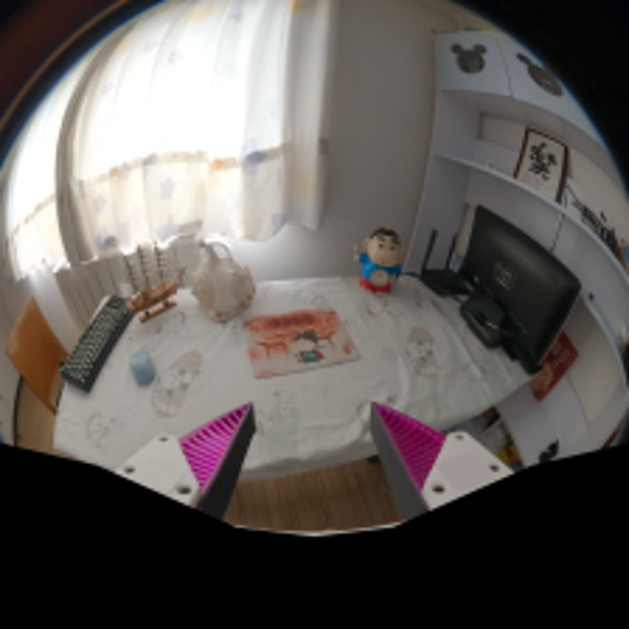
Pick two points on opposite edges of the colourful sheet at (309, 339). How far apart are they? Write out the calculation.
True size ≈ 26.2 cm
Endpoints: (247, 348), (347, 335)
Size in pixels = √((347 − 247)² + (348 − 335)²) = 101 px
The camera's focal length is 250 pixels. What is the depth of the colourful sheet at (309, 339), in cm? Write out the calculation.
Depth = focal length × true size ÷ size in pixels = 250 × 26.2 ÷ 101 = 64.9 cm
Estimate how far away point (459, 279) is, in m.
0.927
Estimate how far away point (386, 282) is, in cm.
78.4
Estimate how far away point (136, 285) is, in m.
0.523
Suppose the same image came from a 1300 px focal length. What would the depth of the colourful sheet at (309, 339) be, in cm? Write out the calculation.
Depth = focal length × true size ÷ size in pixels = 1300 × 26.2 ÷ 101 = 337.2 cm
